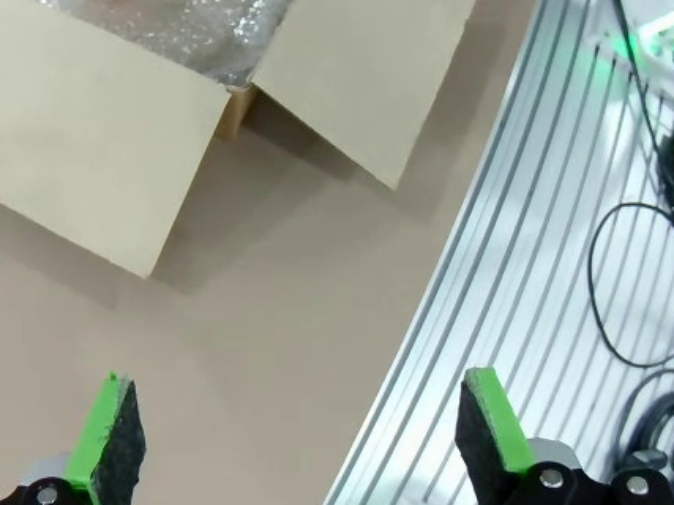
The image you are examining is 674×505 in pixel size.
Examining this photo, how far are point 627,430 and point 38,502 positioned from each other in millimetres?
695

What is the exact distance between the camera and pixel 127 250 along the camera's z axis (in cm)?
33.4

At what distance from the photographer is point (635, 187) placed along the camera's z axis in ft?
2.187

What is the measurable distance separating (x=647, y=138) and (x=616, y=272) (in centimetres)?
19.6

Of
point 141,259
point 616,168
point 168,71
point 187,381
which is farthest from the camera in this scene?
point 616,168

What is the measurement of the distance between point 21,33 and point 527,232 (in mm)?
533

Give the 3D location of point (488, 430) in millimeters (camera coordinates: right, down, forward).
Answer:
(32, 37, 115)

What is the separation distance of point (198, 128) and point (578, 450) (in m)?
0.550

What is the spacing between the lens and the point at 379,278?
1.348 ft

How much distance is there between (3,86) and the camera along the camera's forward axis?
29.5cm

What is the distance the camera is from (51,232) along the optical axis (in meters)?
0.360

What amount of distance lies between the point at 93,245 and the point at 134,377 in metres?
0.096

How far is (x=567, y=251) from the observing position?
2.064 feet

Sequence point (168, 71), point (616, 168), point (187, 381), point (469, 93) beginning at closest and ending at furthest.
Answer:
point (168, 71), point (187, 381), point (469, 93), point (616, 168)

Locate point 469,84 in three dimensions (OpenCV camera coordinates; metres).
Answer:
(0.110, -0.136, 0.446)

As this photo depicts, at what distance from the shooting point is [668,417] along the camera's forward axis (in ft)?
2.044

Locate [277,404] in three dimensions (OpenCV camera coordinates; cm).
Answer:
(-4.0, 10.5, 38.4)

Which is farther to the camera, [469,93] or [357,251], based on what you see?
[469,93]

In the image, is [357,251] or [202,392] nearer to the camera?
[202,392]

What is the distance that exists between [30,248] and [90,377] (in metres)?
0.099

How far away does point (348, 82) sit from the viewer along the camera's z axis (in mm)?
331

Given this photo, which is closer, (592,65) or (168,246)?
(168,246)

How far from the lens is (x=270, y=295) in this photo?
39.2 cm
